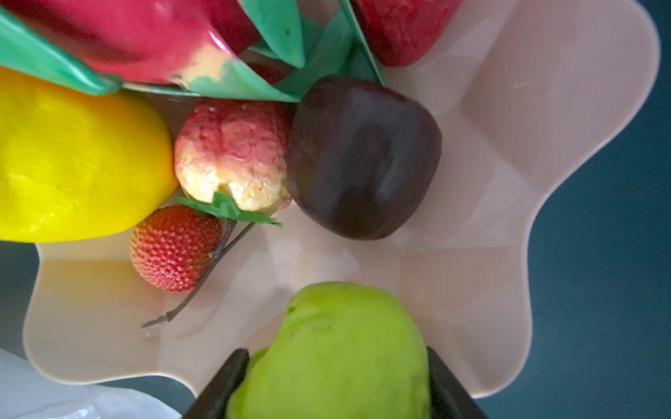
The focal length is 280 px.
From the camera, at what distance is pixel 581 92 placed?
0.309 ft

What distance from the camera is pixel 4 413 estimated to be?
0.208 meters

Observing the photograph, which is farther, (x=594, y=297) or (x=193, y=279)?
(x=594, y=297)

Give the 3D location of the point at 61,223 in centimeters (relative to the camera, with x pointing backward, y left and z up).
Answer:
(-10.1, 10.2, -0.5)

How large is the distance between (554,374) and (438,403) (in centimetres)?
15.0

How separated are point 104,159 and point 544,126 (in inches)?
6.40

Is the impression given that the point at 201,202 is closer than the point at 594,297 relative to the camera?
Yes

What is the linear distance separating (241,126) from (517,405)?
0.227m

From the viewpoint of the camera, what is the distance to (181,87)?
9.9 cm

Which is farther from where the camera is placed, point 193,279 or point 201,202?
point 193,279

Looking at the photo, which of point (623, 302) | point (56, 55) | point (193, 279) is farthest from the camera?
point (623, 302)

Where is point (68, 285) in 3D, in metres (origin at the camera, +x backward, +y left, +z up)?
(-0.133, 0.131, -0.035)

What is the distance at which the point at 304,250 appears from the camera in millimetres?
169

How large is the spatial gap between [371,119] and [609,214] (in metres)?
0.157

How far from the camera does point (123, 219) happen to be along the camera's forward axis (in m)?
0.120

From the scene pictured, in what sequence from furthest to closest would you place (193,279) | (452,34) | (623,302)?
(623,302) > (193,279) > (452,34)

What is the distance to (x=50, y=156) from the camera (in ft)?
0.292

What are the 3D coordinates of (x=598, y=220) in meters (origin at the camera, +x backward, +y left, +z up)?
(-0.160, -0.148, -0.006)

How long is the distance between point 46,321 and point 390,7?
7.53 inches

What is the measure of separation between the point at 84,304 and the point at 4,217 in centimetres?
6.3

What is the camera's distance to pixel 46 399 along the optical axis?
205 mm

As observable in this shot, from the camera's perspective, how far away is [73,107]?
0.300 ft

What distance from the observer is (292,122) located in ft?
0.384
